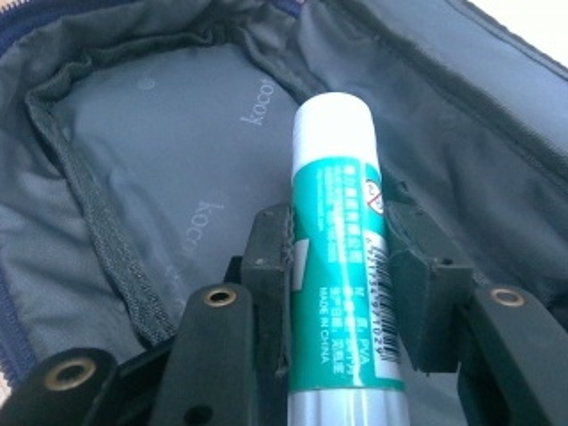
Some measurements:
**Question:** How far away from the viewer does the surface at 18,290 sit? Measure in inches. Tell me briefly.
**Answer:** 3.7 inches from the camera.

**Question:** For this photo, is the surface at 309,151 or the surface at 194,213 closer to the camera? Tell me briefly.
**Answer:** I'd say the surface at 309,151.

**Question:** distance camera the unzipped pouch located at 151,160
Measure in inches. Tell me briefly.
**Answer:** Looks like 5.7 inches.

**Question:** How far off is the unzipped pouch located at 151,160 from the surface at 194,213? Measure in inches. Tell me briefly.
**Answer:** 1.1 inches

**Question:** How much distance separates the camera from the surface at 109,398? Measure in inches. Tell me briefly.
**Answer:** The surface at 109,398 sits about 2.2 inches away.

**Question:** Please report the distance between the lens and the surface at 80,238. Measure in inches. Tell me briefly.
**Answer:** About 4.9 inches.

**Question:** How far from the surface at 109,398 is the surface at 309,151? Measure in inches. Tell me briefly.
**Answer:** Somewhere around 3.1 inches.

